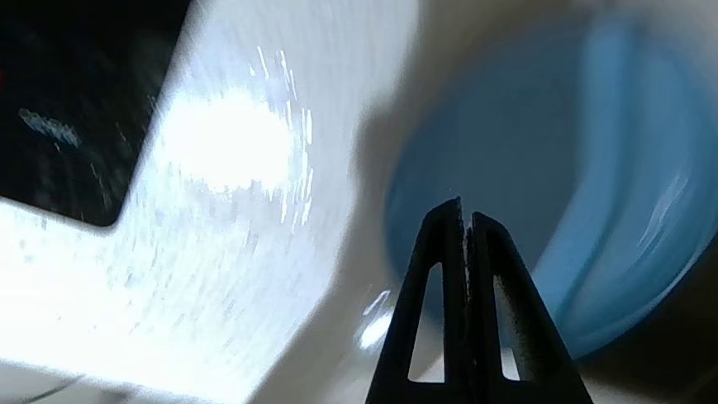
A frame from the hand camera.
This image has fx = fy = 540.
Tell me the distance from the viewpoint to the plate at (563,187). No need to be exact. Estimated at 312 mm.
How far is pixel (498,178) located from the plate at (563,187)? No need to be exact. Just about 42 mm.
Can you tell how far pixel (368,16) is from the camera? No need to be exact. Looks like 266 mm.
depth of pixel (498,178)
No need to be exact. I'd estimate 305 mm.
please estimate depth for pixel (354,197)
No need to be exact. Its depth is about 297 mm.
